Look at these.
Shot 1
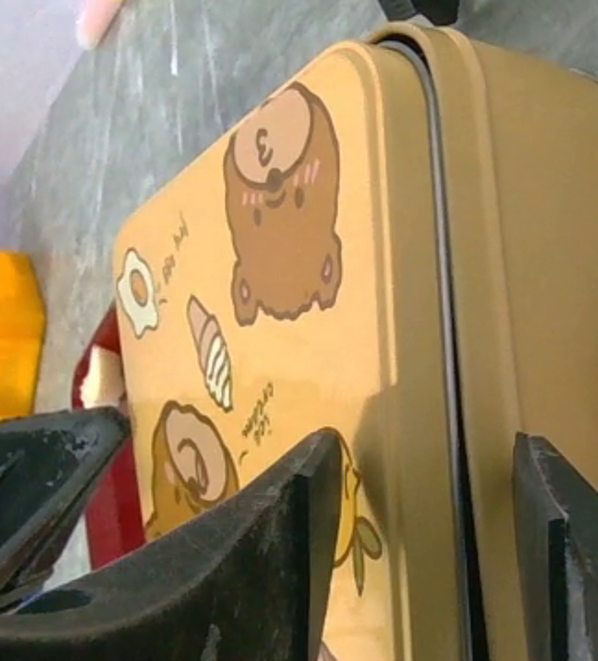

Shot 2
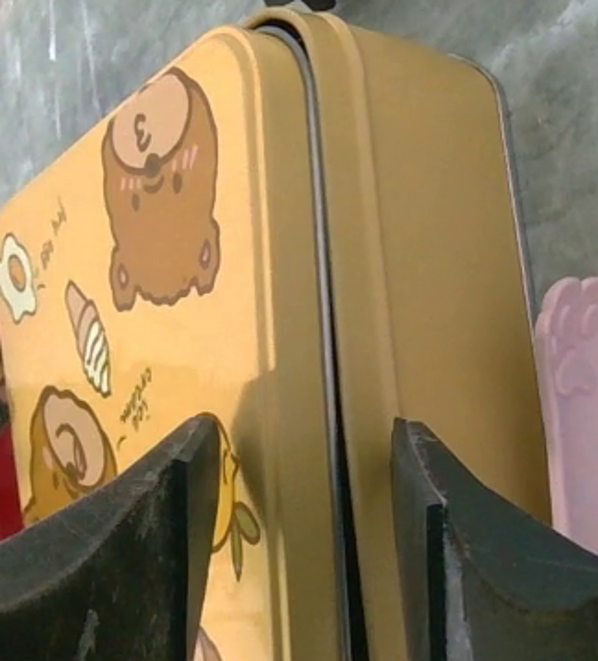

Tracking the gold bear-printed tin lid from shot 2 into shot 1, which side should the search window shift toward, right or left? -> Right
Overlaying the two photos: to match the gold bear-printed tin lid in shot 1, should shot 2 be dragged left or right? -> Right
